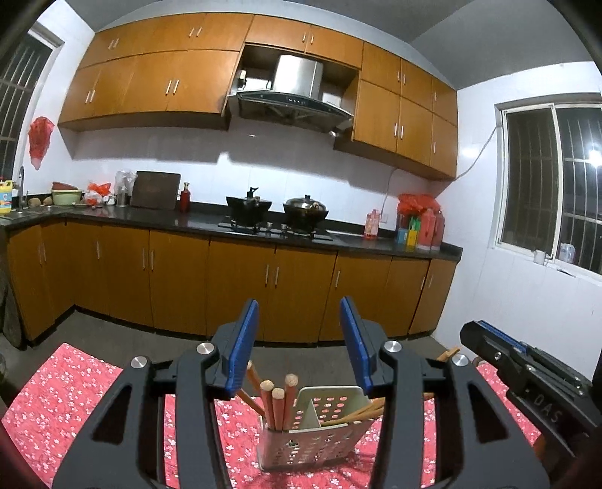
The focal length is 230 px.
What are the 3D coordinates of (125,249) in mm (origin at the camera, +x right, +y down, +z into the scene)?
(-1054, 30, 1111)

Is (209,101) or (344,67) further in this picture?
(344,67)

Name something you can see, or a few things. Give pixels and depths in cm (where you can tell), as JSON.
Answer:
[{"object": "red flowered cloth", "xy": [68, 399]}, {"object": "perforated holder", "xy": [312, 440], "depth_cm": 19.1}, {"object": "dark counter", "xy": [203, 220]}]

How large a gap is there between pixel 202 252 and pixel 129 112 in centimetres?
117.7

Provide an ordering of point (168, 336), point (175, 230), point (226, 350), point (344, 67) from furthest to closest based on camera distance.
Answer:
point (344, 67) > point (168, 336) > point (175, 230) > point (226, 350)

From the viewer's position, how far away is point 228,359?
7.8 cm

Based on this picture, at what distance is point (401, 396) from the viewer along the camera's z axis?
2.26 inches

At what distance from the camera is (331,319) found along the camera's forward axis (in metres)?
1.503

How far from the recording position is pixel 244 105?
1360 mm

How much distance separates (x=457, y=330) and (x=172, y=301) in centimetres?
216.8

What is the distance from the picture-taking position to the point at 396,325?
1647 millimetres

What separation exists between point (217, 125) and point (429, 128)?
1744 mm

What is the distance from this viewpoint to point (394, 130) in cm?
153.5

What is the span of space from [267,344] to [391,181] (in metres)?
1.751

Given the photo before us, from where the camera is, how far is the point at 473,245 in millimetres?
1536

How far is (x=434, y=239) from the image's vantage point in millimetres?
1818

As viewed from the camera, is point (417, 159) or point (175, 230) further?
point (417, 159)

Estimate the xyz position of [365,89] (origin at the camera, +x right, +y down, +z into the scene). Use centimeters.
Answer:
(49.3, -116.7, 142.3)
